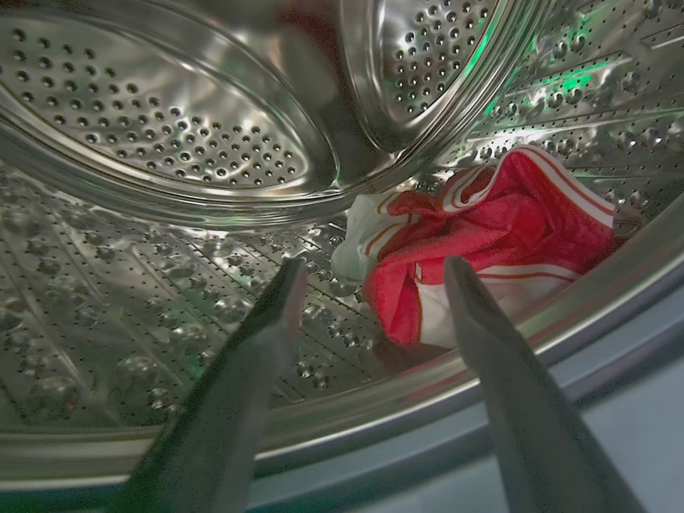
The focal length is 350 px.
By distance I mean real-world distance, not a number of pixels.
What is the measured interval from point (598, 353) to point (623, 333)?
1.5 cm

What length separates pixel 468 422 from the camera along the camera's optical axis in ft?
0.590

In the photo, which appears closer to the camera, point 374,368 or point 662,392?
point 662,392

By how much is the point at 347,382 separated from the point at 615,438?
141 millimetres

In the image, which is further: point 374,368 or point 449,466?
point 374,368

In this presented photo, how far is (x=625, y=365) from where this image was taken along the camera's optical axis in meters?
0.152

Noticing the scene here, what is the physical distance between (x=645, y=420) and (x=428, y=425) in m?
0.099

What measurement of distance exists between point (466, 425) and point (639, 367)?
0.087 metres

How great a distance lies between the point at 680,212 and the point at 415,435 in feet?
0.569

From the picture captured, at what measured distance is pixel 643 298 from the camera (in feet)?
0.507

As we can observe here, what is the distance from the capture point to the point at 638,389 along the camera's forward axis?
0.145m

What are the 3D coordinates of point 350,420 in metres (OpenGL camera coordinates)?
(0.005, -0.088, -0.193)

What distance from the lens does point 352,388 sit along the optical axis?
212mm

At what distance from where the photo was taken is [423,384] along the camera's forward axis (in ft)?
0.642

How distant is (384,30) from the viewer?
0.331 m

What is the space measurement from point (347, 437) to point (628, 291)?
161 mm

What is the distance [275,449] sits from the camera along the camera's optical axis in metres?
0.177

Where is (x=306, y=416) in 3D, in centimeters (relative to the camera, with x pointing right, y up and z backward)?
(-1.9, -8.5, -19.4)

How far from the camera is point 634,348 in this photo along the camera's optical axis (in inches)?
5.96

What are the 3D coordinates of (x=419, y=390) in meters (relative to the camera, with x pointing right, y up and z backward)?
(0.043, -0.075, -0.195)
